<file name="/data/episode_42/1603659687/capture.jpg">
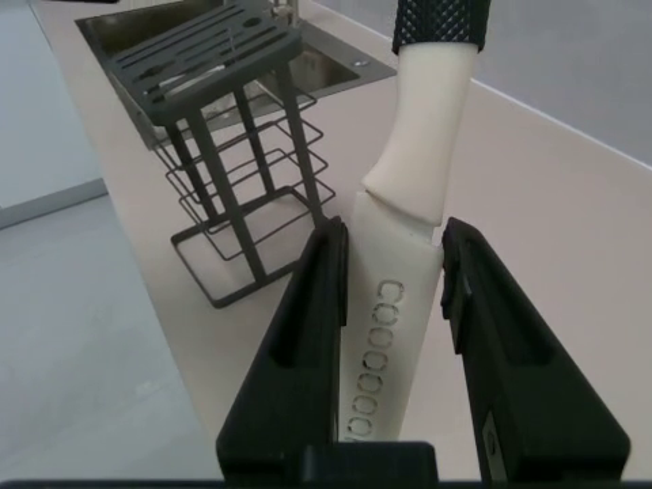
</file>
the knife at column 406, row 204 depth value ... 4.1 inches
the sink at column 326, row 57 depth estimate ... 32.8 inches
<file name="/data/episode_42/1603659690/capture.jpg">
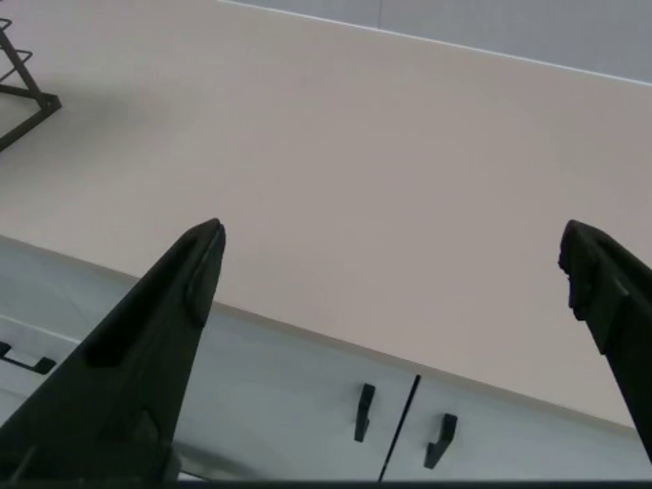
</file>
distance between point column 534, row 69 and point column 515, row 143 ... 9.1 inches
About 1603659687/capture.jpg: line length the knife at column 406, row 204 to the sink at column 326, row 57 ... 31.7 inches
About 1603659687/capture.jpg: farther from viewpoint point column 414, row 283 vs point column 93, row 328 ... Point column 93, row 328
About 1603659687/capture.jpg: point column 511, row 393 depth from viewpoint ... 2.8 inches
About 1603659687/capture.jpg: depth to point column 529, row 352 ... 3.2 inches
